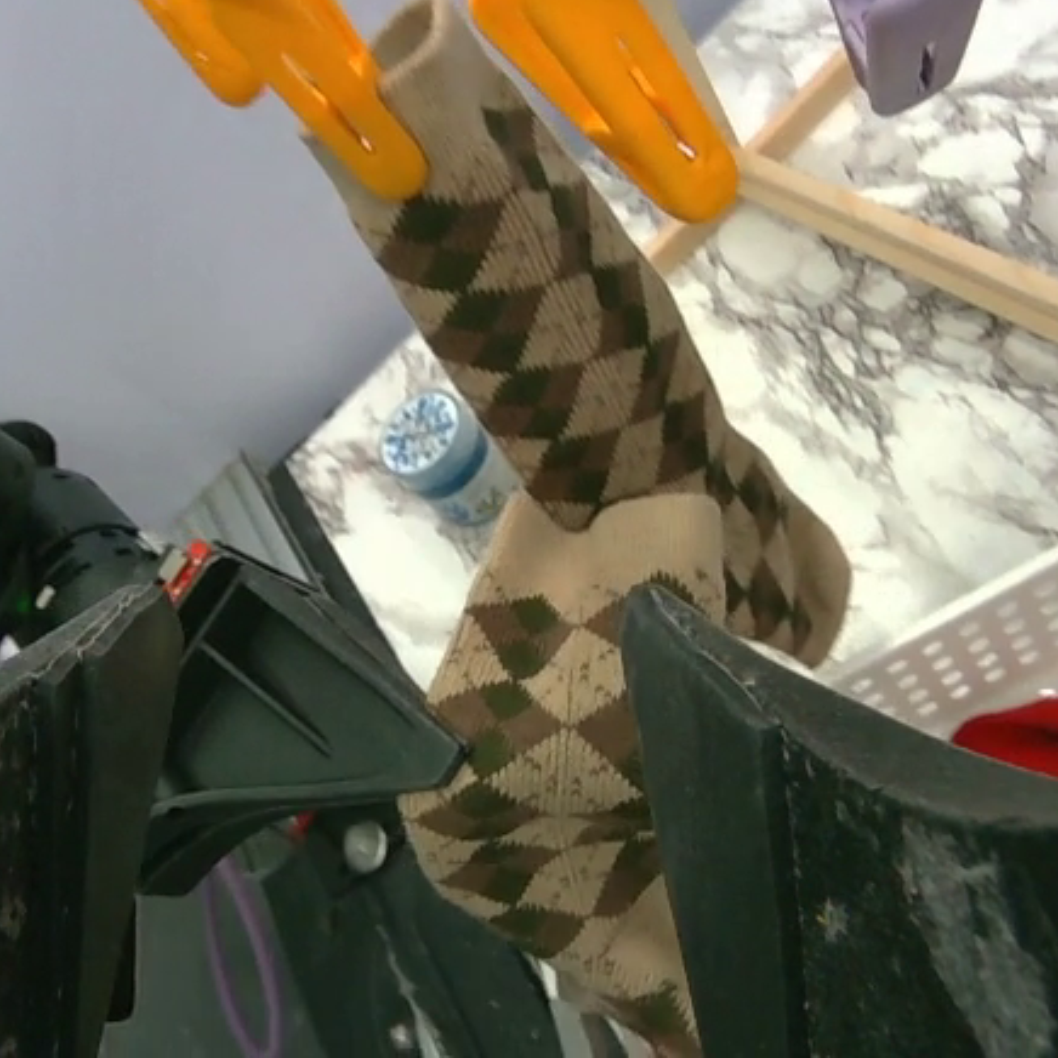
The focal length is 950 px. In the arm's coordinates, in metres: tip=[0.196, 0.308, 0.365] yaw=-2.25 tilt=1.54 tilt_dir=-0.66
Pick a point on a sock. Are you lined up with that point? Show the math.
Sock: pixel (554, 353)
Going straight down, the gripper lands at: (908, 969)
Offset right in the picture ≈ 0.009 m (measured in the arm's xy plane; from this camera angle, the point appears left of the landing spot)
Offset up in the picture ≈ 0.097 m
Picture right, in the arm's axes = (cos(yaw), sin(yaw)) = (cos(-2.25), sin(-2.25)) = (-0.628, -0.778)
Picture up, in the arm's axes = (-sin(yaw), cos(yaw)) = (0.778, -0.628)
Move = offset right × picture right + offset up × picture up = 0.009 × (-0.628, -0.778) + 0.097 × (0.778, -0.628) = (0.070, -0.068) m
Goal = tip + move = (0.196, 0.308) + (0.070, -0.068) = (0.266, 0.240) m
Length of the move = √(0.070² + (-0.068)²) = 0.098 m
Lined up (within 0.02 m)? 0.098 ≥ 0.02, so no
